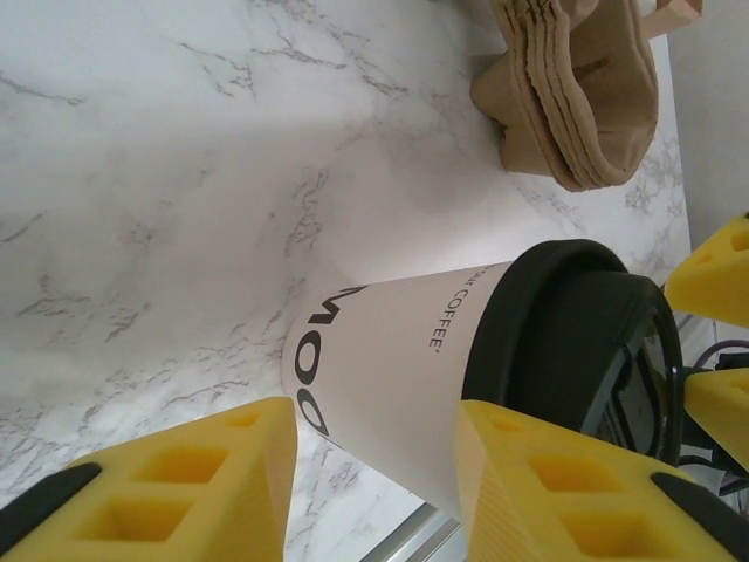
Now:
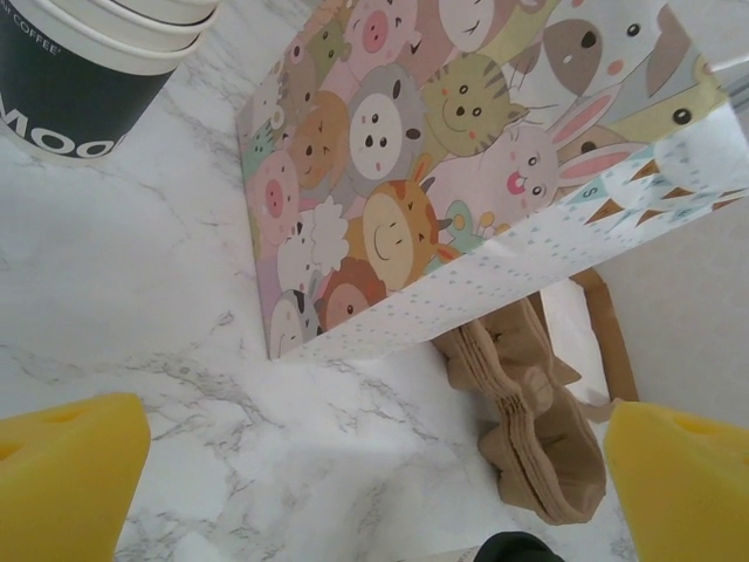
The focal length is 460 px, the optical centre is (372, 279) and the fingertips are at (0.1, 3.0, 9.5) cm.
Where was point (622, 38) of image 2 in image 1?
out of view
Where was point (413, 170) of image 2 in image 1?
out of view
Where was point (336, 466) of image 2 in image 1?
[221, 161]
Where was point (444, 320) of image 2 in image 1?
out of view
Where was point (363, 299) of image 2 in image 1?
out of view
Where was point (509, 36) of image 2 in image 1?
out of view
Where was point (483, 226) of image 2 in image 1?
out of view
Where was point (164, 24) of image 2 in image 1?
out of view
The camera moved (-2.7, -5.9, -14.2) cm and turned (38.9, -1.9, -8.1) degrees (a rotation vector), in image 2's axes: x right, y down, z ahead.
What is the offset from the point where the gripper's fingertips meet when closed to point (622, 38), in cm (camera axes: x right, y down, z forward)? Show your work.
In image 1: out of view, so can't triangulate
Depth ≈ 16.2 cm
Right of the camera = (x - centre x) · depth / focal length = (622 - 372) · 16.2 / 460 = 8.8 cm
Down from the camera = (y - centre y) · depth / focal length = (38 - 279) · 16.2 / 460 = -8.5 cm
Offset = (right, down, depth) - fingertips = (8.8, -8.5, 16.2) - (0.1, 3.0, 9.5) = (8.7, -11.5, 6.7) cm
Between the fingers? no
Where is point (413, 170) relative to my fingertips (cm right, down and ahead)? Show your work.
In image 1: out of view, so can't triangulate
Depth ≈ 22.8 cm
Right of the camera = (x - centre x) · depth / focal length = (413 - 372) · 22.8 / 460 = 2.0 cm
Down from the camera = (y - centre y) · depth / focal length = (170 - 279) · 22.8 / 460 = -5.4 cm
Offset = (right, down, depth) - fingertips = (2.0, -5.4, 22.8) - (0.1, 3.0, 9.5) = (1.9, -8.4, 13.3) cm
Between the fingers? no
